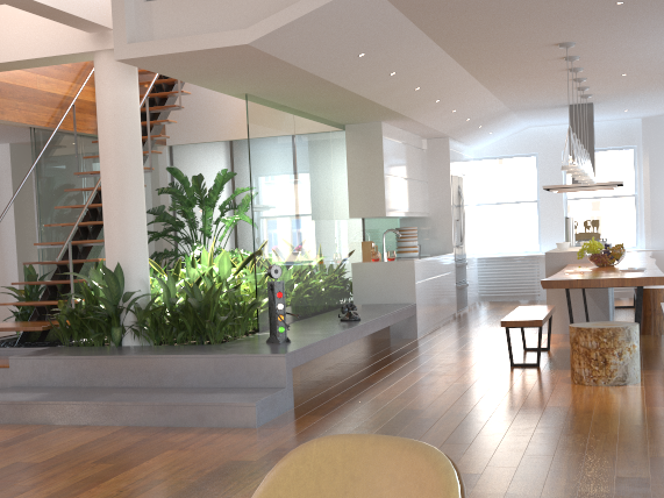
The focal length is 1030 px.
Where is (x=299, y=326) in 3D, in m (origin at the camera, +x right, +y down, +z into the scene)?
(-0.27, 0.65, 8.64)

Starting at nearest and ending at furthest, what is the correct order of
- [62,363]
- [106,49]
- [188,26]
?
[188,26] → [62,363] → [106,49]

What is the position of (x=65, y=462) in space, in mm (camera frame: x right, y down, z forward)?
(-1399, 1122, 5290)

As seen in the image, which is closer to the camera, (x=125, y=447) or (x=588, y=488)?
(x=588, y=488)

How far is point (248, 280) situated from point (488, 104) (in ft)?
14.4

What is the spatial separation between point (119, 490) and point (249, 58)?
3080mm

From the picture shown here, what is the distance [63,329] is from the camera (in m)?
7.74

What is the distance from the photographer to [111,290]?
756 centimetres

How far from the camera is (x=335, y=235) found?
34.3 feet

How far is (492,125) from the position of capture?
1359cm

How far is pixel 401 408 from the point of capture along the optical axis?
654 cm

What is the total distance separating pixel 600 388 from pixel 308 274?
325cm

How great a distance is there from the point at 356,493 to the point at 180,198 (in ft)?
29.6

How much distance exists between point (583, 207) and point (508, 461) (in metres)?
10.9

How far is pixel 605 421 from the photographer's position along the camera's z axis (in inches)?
231

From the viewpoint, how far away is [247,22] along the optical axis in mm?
6252

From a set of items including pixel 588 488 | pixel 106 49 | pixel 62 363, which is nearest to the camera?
pixel 588 488

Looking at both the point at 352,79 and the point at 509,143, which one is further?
the point at 509,143

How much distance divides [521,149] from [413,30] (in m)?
8.45

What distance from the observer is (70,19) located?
280 inches

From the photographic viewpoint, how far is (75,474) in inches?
197

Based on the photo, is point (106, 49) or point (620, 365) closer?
point (620, 365)

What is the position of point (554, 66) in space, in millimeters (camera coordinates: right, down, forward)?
(1988, -1632, 9583)
